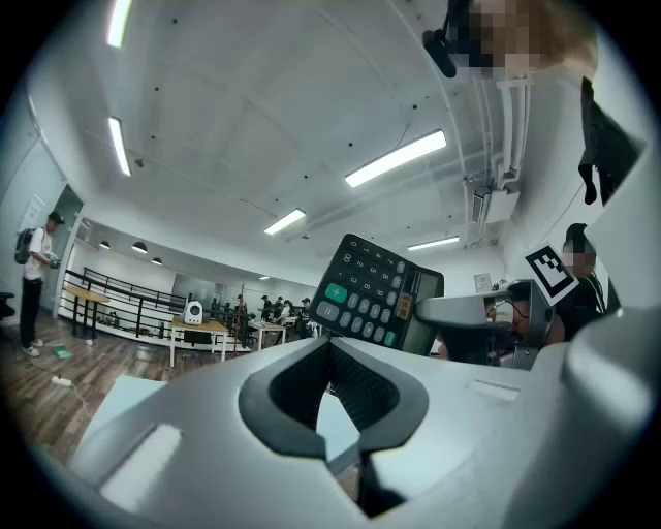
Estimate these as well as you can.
1. The spot at pixel (397, 216) is how far from the camera (m)?
3.37 meters
2. What's the depth of the spot at pixel (231, 137) in this frame (m)?
1.83 meters
3. Which is nearest the camera out of the spot at pixel (440, 177) and the spot at pixel (202, 247)?
The spot at pixel (440, 177)
4. how far away is the spot at pixel (416, 168) from the camera in this shot
[m]
2.20 meters
5. Say the depth of the spot at pixel (451, 181). [m]
2.07 meters
6. Taking depth into account, what's the distance between the spot at pixel (451, 181) and the spot at pixel (397, 216) (m)?
1.43 meters
